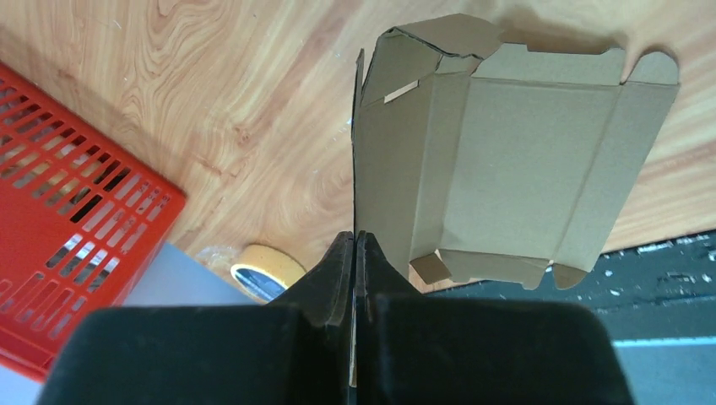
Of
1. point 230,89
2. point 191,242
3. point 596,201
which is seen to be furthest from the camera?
point 191,242

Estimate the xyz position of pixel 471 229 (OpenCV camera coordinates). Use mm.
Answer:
(84, 21, 261)

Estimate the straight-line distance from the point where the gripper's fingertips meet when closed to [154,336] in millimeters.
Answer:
118

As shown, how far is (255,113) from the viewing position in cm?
32.3

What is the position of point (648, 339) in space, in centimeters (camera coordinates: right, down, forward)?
(27.0, 12.8, 32.9)

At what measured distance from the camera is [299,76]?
0.274 m

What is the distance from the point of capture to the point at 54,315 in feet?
1.147

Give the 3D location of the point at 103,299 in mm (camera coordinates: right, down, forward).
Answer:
(-266, 106, 381)

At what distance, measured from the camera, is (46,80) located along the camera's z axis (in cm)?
41.8

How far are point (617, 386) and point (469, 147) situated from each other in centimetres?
21.8

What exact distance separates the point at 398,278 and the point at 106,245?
16.55 inches

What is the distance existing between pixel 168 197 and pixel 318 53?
0.323m

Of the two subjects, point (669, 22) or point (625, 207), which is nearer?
point (669, 22)

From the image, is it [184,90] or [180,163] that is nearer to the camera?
[184,90]

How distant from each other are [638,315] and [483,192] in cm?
20.0

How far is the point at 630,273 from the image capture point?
0.284m

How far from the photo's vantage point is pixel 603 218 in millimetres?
245

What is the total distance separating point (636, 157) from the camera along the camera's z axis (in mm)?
213

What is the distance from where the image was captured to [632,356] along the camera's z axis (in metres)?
0.357

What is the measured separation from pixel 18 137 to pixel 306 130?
34.0 cm

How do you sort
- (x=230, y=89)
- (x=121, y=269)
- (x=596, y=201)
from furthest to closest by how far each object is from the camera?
(x=121, y=269)
(x=230, y=89)
(x=596, y=201)

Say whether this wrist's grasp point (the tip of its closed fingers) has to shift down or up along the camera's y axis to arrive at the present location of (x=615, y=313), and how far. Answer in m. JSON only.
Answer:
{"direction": "down", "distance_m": 0.083}

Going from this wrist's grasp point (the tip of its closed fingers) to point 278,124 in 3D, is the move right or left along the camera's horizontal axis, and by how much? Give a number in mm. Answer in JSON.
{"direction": "left", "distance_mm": 61}

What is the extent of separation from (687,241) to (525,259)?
10.3cm

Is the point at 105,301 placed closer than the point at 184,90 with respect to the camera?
No

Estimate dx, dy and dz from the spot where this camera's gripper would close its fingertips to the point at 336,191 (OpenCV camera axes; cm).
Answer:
(-1.2, -2.7, 20.8)

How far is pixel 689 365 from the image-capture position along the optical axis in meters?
0.333
